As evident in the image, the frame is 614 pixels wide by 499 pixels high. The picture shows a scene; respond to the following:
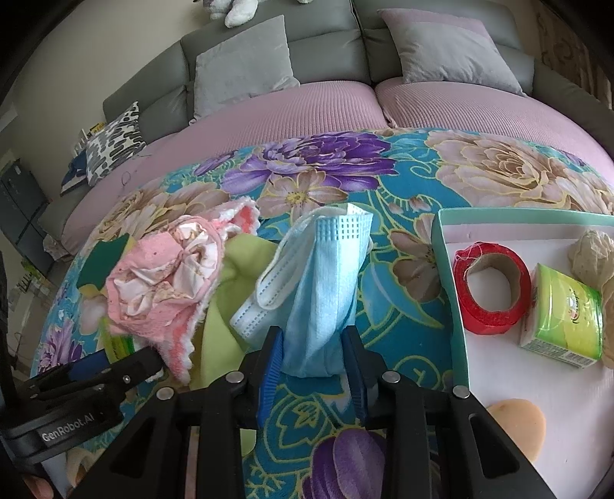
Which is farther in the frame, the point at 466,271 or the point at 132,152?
the point at 132,152

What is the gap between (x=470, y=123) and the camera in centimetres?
26.8

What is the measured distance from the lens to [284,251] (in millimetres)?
116

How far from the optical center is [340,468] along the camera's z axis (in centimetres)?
8.7

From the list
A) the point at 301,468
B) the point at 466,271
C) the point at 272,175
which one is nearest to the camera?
the point at 301,468

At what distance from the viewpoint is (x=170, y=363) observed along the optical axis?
12.0 centimetres

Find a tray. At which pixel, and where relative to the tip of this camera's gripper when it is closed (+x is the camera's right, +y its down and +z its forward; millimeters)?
[446, 269], offset (69, -37, -21)

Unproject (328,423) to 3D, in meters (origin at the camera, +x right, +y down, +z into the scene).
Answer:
(0.009, 0.078, 0.103)

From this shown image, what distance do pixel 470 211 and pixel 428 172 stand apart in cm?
9.2

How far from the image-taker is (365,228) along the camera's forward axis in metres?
0.108

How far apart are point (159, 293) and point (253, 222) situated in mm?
101

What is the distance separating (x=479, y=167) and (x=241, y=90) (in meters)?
0.731

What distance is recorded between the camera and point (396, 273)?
141 mm

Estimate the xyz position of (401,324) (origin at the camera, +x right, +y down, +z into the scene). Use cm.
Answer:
(5.0, 3.0, 12.2)

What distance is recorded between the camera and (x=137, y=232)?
0.843ft

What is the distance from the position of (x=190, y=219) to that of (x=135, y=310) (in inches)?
2.61

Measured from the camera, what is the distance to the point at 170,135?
0.816 m

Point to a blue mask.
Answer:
(319, 291)

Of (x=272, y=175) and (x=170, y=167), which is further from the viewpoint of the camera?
(x=170, y=167)
